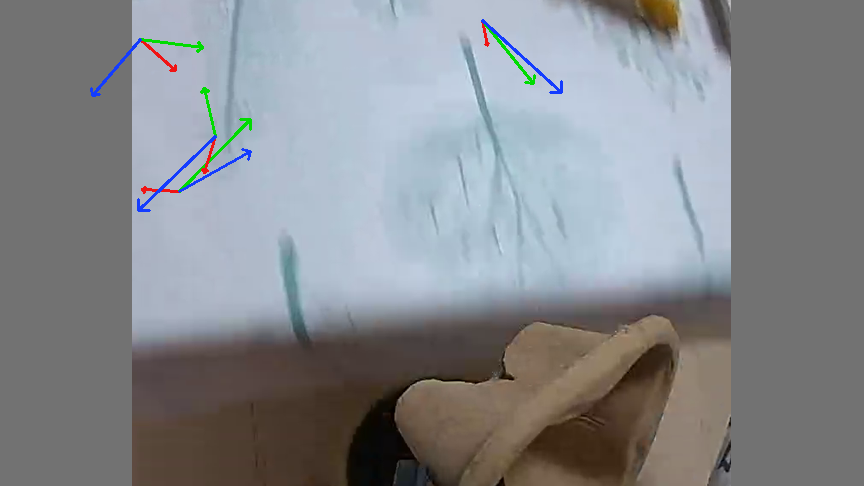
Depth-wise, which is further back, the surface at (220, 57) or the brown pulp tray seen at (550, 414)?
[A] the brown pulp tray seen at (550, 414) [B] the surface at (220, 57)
B

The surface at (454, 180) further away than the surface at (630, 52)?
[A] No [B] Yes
A

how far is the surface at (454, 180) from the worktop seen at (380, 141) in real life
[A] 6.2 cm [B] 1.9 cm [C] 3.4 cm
C

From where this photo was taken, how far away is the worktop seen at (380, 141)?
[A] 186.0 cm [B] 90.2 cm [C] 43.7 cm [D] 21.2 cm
D

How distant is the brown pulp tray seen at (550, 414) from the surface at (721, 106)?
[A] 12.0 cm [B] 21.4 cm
B

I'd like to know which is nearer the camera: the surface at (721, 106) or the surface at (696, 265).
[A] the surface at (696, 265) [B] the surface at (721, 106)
A

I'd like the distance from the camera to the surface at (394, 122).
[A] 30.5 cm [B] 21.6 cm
B

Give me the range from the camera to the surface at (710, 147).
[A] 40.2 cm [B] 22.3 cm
B

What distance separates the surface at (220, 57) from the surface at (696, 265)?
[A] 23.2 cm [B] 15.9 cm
A

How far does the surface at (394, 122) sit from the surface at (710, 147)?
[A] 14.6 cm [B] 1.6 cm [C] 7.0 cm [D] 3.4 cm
A

